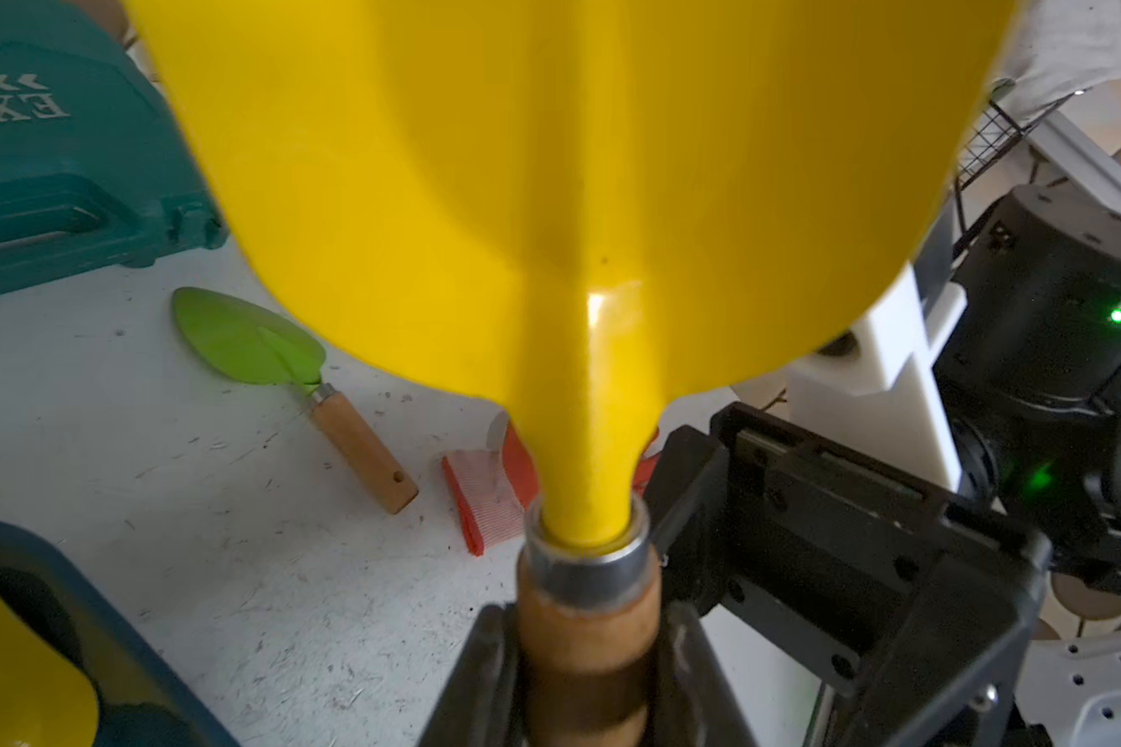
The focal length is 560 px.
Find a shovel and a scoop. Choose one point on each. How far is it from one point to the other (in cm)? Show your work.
Shovel: pixel (247, 341), depth ≈ 34.8 cm
Scoop: pixel (615, 54), depth ≈ 5.3 cm
Offset in the image plane ≈ 21.8 cm
Depth offset = 34.8 - 5.3 = 29.5 cm
Straight-line distance = √(offset in the image plane² + depth offset²) = √(21.8² + 29.5²) = 36.7 cm
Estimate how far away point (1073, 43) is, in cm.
48.2
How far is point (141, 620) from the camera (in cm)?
25.7
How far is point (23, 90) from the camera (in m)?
0.325
